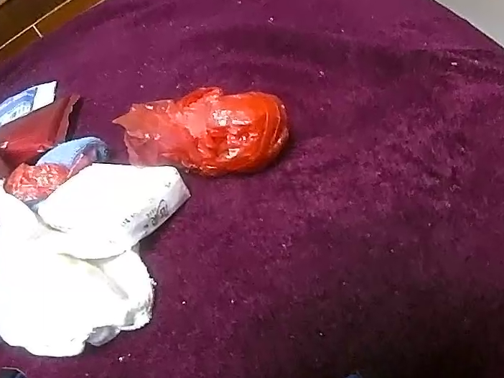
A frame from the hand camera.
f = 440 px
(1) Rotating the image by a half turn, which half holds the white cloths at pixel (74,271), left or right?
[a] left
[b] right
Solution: [b]
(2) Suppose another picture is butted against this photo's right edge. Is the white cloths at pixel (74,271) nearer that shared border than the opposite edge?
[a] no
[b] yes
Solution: [a]
